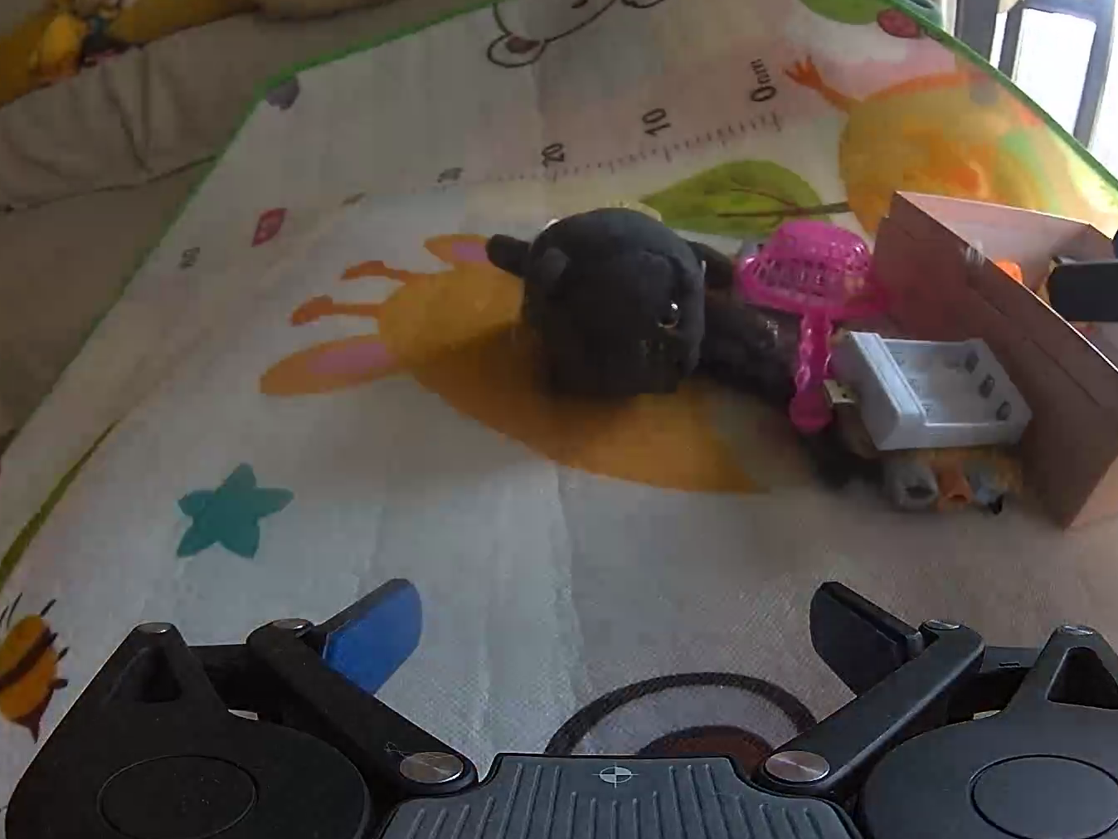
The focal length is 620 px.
Q1. The black plush at pixel 613,287 — how wide is it in reality? Measure in cm. Just the number.
A1. 6.7

Q2. Work out how far the black plush at pixel 613,287 is from the camera's viewpoint. Measure in cm. Just the number.
A2. 21.6

